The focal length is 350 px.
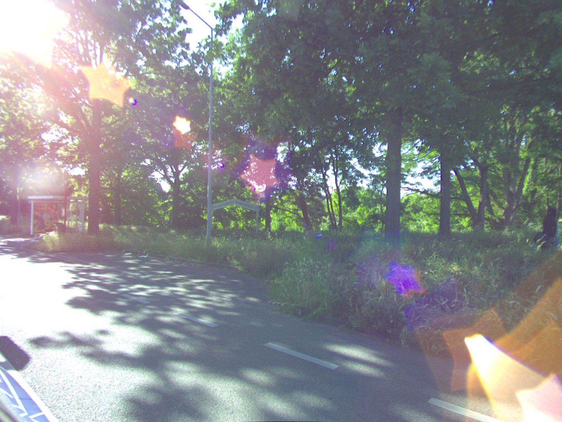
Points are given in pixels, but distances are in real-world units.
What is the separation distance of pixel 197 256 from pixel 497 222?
2151cm

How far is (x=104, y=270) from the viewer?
1021cm

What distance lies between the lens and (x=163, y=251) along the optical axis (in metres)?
12.6

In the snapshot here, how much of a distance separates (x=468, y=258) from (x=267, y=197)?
17.8 m

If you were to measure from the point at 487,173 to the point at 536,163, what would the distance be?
43.1ft

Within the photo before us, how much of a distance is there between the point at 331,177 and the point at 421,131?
16260mm

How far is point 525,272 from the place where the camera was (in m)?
5.54

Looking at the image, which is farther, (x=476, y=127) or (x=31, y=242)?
(x=31, y=242)

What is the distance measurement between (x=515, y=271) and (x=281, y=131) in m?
4.39

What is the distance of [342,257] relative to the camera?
673 cm

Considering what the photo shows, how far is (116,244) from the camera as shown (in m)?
14.9

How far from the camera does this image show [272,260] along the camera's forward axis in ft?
29.1

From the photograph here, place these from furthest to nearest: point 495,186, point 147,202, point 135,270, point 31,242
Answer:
point 147,202 → point 495,186 → point 31,242 → point 135,270

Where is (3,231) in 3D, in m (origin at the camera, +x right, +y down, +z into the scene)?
(-19.67, 1.39, 25.18)

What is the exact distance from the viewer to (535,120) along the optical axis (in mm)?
6195

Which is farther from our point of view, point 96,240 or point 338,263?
point 96,240

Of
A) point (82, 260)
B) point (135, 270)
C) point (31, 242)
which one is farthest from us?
point (31, 242)

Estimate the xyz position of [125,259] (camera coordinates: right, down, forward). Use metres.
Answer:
(-5.49, 1.65, 12.45)

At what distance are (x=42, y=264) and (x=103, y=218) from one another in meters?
25.4

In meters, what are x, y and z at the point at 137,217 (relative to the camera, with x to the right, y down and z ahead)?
(-13.37, 0.61, 32.90)

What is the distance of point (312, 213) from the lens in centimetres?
2814

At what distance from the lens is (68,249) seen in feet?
46.6

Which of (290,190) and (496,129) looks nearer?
(496,129)
